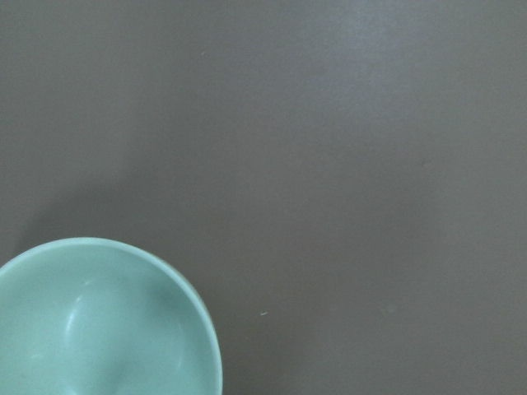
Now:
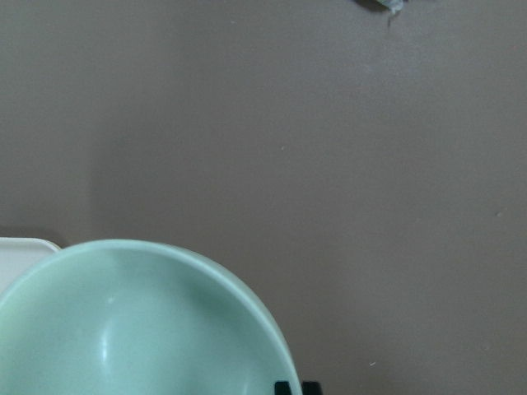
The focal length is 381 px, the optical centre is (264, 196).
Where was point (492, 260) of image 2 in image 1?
[405, 214]
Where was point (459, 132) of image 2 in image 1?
[394, 70]
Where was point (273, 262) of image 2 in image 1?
[167, 182]
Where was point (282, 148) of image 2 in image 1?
[200, 54]
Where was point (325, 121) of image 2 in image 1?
[253, 32]
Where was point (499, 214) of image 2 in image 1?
[421, 165]
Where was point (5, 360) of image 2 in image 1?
out of view
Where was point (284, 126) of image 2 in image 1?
[206, 29]
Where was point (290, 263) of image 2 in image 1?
[185, 187]
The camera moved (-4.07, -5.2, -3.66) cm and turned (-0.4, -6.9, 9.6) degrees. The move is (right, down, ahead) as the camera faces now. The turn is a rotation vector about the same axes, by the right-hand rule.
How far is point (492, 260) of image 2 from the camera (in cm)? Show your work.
Match in image 1: (405, 214)
Lens distortion: small
Without the rotation = (405, 214) rotated by (0.4, 6.9, -9.6) degrees = (461, 183)
Disparity in y = 183 − 260 = -77 px
Pixels from centre = 183 − 196 = -13 px
Depth = (focal length × move down − pixels from centre × move ahead) ÷ disparity = (381 × (-5.2) − (-13) × (-3.66)) ÷ (-77) = (-1981.2 − 47.58) ÷ (-77) = -2028.78 ÷ (-77) = 26.3 cm
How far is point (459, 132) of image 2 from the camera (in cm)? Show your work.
Match in image 1: (394, 70)
Lens distortion: small
Without the rotation = (394, 70) rotated by (0.4, 6.9, -9.6) degrees = (423, 36)
Disparity in y = 36 − 132 = -96 px
Pixels from centre = 36 − 196 = -160 px
Depth = (focal length × move down − pixels from centre × move ahead) ÷ disparity = (381 × (-5.2) − (-160) × (-3.66)) ÷ (-96) = (-1981.2 − 585.6) ÷ (-96) = -2566.8 ÷ (-96) = 26.7 cm
